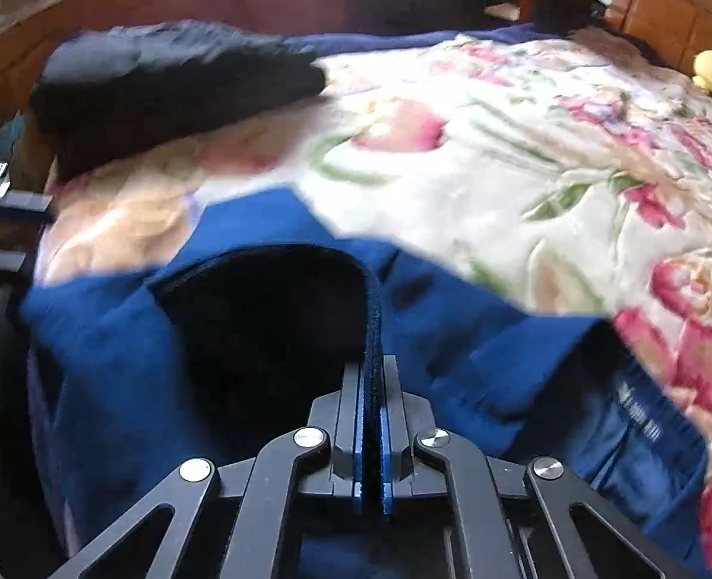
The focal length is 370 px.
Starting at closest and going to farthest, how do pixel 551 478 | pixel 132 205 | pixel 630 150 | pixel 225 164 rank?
pixel 551 478 < pixel 132 205 < pixel 225 164 < pixel 630 150

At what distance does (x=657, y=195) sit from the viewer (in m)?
0.355

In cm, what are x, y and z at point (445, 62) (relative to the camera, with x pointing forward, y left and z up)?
(59.1, -16.9, 43.4)

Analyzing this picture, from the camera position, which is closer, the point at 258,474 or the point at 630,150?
the point at 258,474

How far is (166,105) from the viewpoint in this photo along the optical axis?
1.083 feet

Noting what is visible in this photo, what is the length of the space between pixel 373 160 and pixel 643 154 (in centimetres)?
45.5

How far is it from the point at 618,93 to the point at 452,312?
807 mm

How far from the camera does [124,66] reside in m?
0.293

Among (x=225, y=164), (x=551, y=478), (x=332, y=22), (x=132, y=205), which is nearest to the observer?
(x=551, y=478)

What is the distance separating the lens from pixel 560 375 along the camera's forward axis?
0.662 feet

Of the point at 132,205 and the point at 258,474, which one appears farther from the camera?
the point at 132,205

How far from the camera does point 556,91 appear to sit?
55.3 centimetres

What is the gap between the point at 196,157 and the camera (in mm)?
361

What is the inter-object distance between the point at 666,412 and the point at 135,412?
1.057 ft

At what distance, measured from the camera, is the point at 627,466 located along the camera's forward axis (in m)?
0.167

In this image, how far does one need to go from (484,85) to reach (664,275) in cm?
43.7

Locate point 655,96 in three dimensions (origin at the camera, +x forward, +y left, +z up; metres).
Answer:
(0.668, -0.850, 0.538)

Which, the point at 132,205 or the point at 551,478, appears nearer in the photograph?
the point at 551,478

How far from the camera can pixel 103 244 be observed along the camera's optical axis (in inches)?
9.85

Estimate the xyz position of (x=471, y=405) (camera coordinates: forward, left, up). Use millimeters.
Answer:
(201, -67, -69)

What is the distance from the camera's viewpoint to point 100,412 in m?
0.139

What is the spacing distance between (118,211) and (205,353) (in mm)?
210

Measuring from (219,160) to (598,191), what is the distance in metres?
0.430
